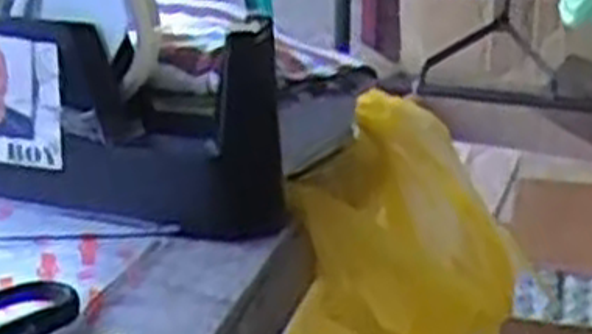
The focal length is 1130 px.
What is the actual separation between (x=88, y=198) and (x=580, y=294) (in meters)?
1.215

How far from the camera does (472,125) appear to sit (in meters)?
1.923

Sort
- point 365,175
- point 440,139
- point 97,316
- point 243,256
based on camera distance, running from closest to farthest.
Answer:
point 97,316, point 243,256, point 365,175, point 440,139

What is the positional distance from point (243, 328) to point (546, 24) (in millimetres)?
1940

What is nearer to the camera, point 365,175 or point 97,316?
point 97,316

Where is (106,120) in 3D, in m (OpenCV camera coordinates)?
(-0.094, -0.023, 0.559)

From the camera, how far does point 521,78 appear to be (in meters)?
2.440

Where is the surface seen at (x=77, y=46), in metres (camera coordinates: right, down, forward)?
(-0.107, -0.059, 0.551)

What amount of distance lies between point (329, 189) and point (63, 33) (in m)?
0.173

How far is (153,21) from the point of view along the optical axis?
1.846 ft

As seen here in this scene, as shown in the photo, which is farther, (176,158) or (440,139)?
(440,139)

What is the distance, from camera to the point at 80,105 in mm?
549

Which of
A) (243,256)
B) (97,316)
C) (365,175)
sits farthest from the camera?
(365,175)

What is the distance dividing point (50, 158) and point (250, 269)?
117mm

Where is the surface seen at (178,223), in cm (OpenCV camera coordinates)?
(-5.8, 2.8, 55.4)

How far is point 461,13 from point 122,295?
78.76 inches

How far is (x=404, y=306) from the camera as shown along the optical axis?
62.8 centimetres

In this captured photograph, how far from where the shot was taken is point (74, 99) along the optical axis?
54.8 centimetres

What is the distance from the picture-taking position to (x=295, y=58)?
62.6cm

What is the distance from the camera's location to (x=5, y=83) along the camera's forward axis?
557 millimetres

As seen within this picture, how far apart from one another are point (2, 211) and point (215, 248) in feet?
0.355

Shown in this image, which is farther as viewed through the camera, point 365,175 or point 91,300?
point 365,175

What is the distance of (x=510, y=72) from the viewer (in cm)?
239.2
